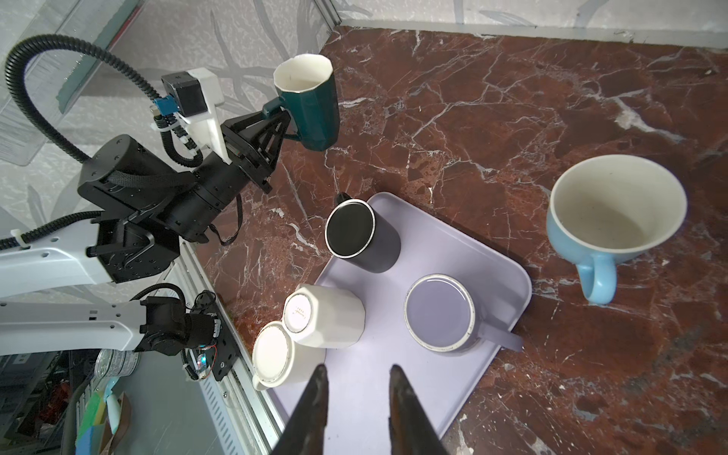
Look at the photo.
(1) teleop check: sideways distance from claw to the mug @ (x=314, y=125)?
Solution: Left 6.4 centimetres.
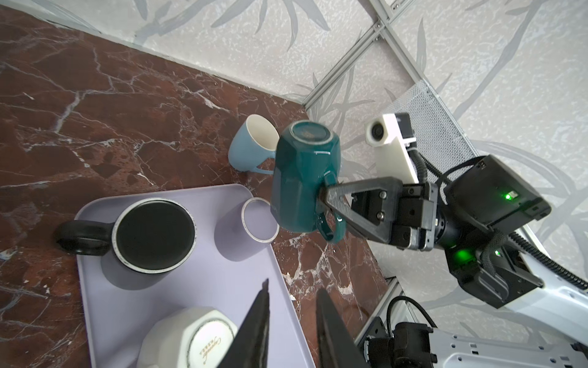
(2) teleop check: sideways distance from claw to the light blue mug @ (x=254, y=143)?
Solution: Left 7.3 centimetres.
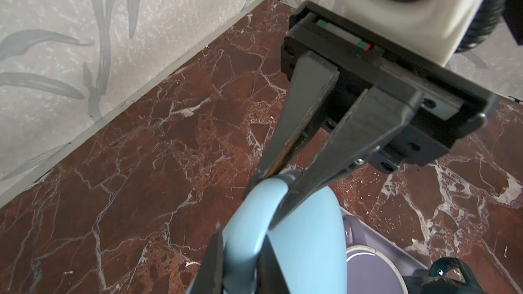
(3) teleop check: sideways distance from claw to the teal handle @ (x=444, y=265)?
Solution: Right 25.5 centimetres.
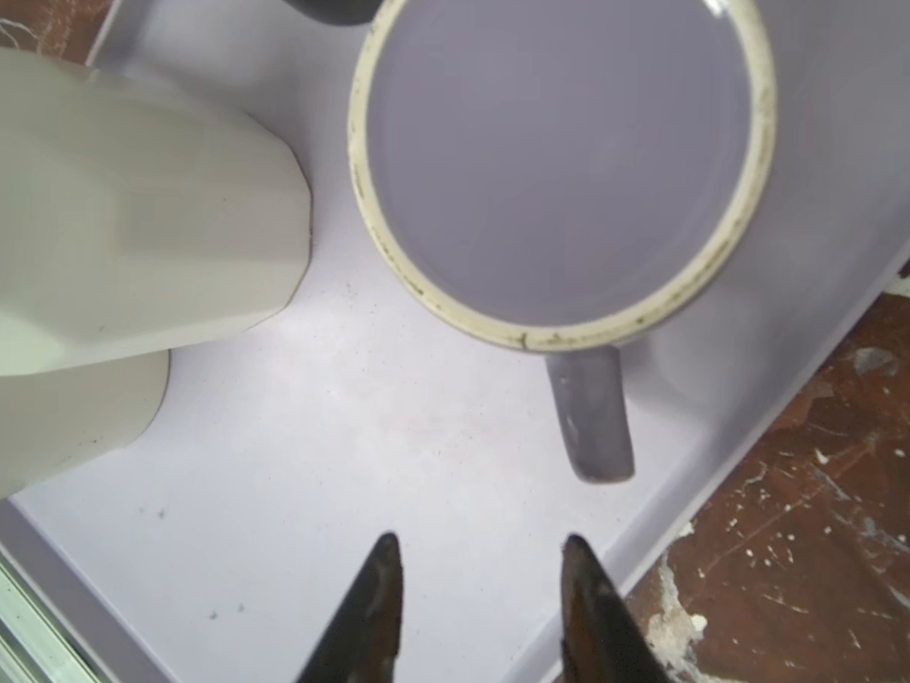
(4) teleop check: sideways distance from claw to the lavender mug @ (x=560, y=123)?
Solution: Right 1.4 centimetres.
